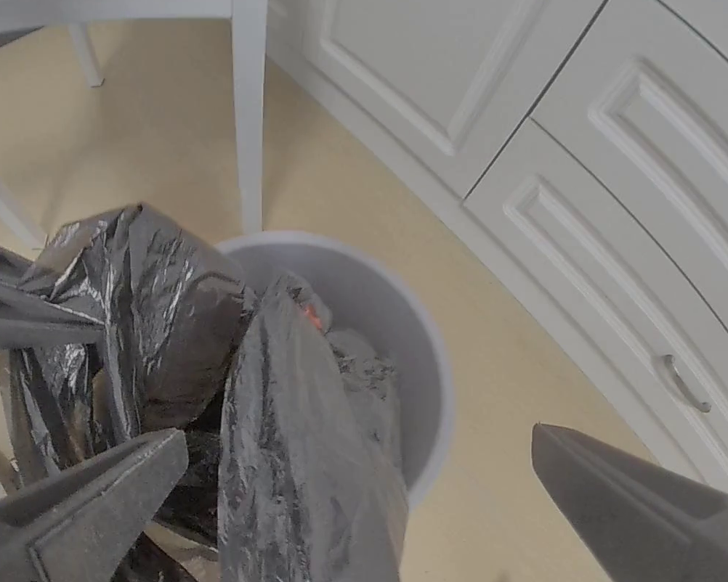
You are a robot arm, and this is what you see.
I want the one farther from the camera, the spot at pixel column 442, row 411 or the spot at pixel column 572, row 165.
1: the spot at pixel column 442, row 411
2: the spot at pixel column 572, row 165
2: the spot at pixel column 572, row 165
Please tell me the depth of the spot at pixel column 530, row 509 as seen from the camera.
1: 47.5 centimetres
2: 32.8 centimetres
1: 47.5 centimetres
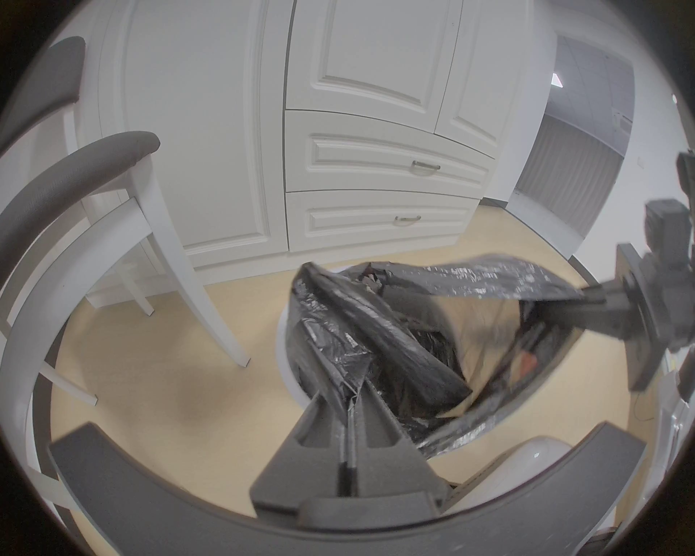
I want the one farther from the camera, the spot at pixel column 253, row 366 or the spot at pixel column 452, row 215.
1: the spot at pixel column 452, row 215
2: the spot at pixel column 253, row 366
1: the spot at pixel column 452, row 215
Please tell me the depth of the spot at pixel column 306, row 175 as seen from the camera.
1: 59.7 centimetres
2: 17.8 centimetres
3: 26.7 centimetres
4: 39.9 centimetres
4: 39.9 centimetres
